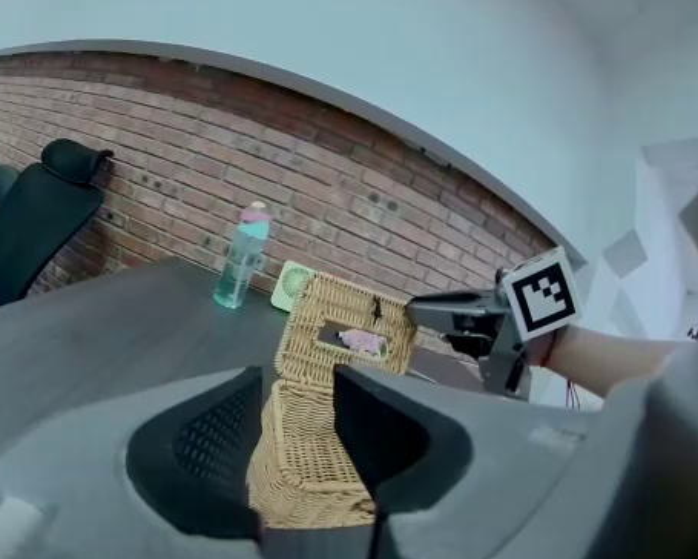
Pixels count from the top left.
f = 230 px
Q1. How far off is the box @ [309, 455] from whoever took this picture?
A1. 25.8 cm

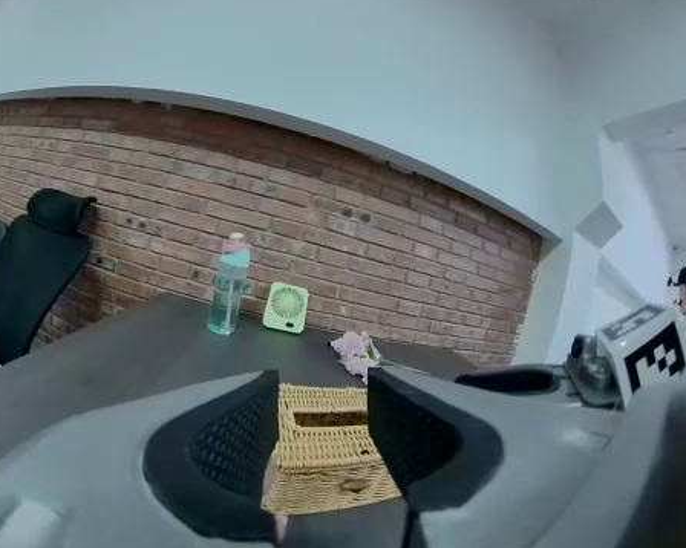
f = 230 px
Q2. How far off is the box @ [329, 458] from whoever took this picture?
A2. 19.6 cm

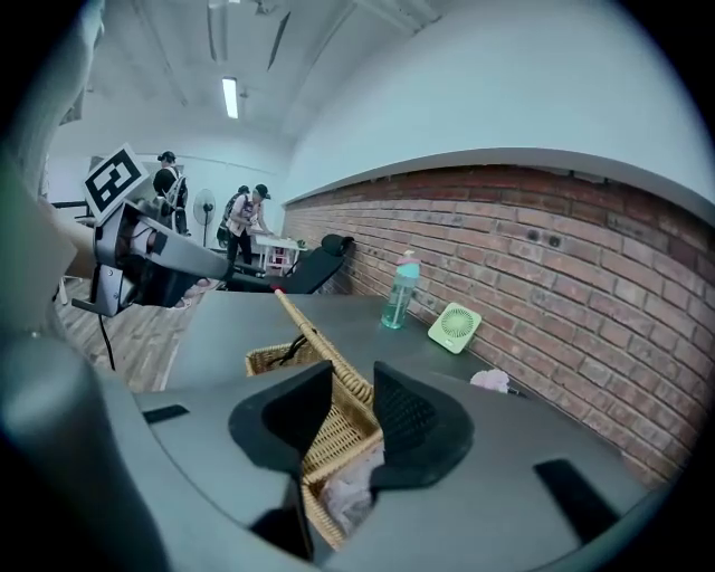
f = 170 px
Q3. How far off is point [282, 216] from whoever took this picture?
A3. 393.8 cm

